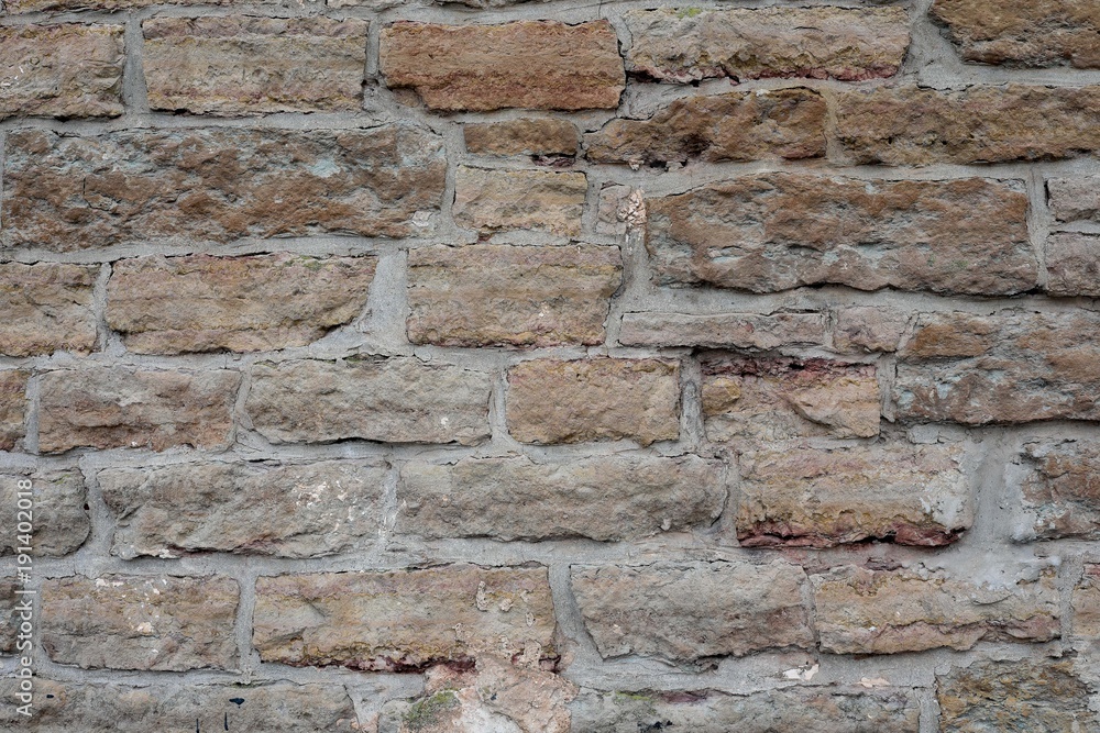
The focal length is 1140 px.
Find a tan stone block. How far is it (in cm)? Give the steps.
Pixel: (505, 64)
Opposite edges: (380, 62), (622, 68)
Span in pixels = sqrt((622 - 380)^2 + (68 - 62)^2) = 242 px
Actual span: about 32.1 cm
Depth = focal length * actual span / span in pixels = 1140 * 32.1 / 242 = 151.2 cm
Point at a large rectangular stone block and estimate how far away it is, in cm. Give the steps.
Pixel: (844, 236)
Opposite edges: (649, 233), (1029, 240)
Span in pixels = sqrt((1029 - 649)^2 + (240 - 233)^2) = 380 px
Actual span: about 49.9 cm
Depth = focal length * actual span / span in pixels = 1140 * 49.9 / 380 = 149.7 cm
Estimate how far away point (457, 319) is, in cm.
150.5
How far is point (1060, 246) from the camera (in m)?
1.501
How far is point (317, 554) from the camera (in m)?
1.496
